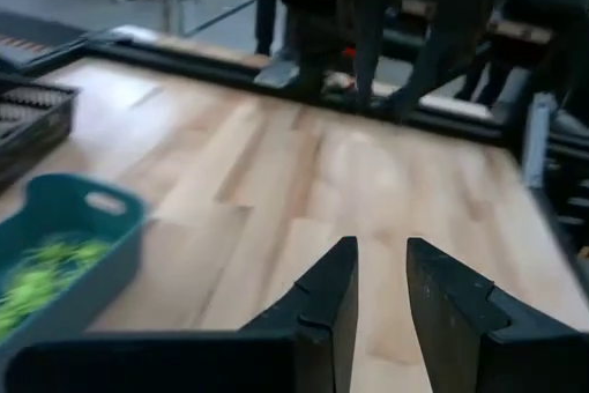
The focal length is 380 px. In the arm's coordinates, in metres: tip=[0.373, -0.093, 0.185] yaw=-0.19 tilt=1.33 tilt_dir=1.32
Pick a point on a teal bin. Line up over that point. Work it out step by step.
Teal bin: at (77, 207)
Going straight down, the gripper lands: below the image
Error right in the image ≈ -0.205 m
Error up in the image ≈ 0.164 m
Image right, in the arm's axes = (cos(yaw), sin(yaw)) = (cos(-0.19), sin(-0.19)) = (0.982, -0.189)
Image up, in the arm's axes = (-sin(yaw), cos(yaw)) = (0.189, 0.982)
Move = error right · image right + error up · image up = -0.205 · (0.982, -0.189) + 0.164 · (0.189, 0.982) = (-0.170, 0.200) m
Goal = tip + move = (0.373, -0.093) + (-0.170, 0.200) = (0.203, 0.107) m
Length of the move = √((-0.170)² + 0.200²) = 0.262 m
Lined up before moving (within 0.02 m)? 0.262 ≥ 0.02, so no
